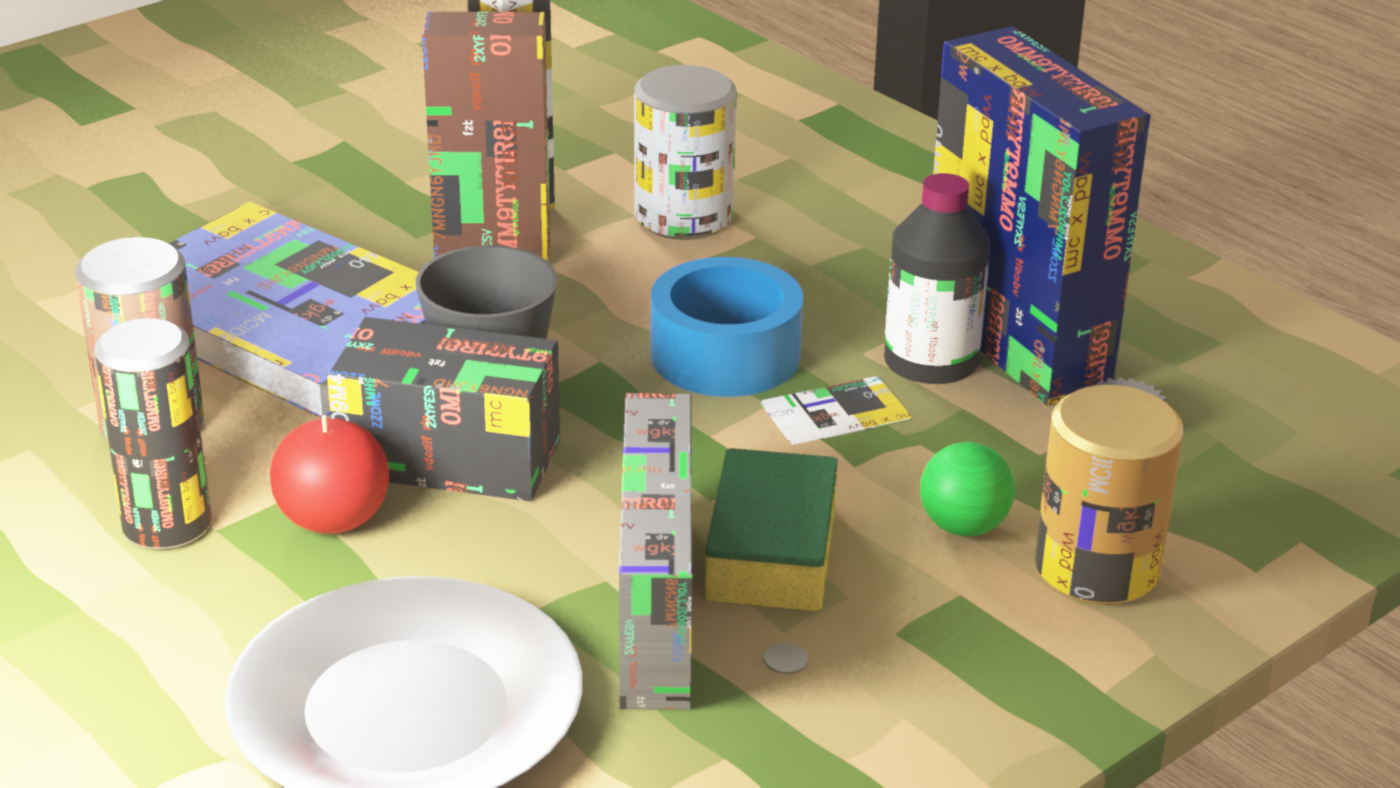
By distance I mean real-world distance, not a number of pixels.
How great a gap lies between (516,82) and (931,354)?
1.114ft

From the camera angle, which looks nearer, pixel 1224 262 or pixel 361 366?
pixel 361 366

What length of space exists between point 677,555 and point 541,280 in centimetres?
34.8

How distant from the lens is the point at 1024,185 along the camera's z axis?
145.8 centimetres

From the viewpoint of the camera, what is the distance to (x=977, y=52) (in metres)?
1.484

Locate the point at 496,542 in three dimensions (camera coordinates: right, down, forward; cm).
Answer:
(-12.2, 8.9, 136.8)

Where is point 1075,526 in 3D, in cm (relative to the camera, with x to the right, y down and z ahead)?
(21.4, 7.6, 130.1)

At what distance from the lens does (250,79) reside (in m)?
1.895

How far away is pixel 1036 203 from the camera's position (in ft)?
4.761

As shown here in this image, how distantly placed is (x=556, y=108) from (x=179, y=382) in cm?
62.9

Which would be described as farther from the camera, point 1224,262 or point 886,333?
point 1224,262

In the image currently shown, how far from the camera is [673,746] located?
4.002 feet

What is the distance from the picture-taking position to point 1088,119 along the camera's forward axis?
55.29 inches

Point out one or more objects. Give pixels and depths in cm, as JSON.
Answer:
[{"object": "bottle", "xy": [937, 286], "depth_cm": 148.1}, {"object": "coin", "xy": [786, 658], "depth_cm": 127.9}]

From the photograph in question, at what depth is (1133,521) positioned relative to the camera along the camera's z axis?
4.234 feet

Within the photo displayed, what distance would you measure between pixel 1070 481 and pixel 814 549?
0.150 meters

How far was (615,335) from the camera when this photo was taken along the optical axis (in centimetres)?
156.7
